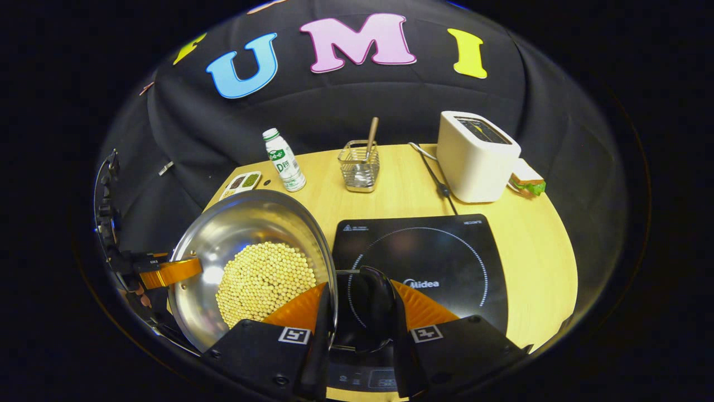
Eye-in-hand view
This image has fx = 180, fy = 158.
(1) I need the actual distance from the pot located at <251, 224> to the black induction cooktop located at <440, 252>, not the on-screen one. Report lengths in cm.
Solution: 28.3
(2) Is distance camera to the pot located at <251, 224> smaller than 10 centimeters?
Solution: No
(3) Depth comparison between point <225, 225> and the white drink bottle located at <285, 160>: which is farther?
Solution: white drink bottle located at <285, 160>
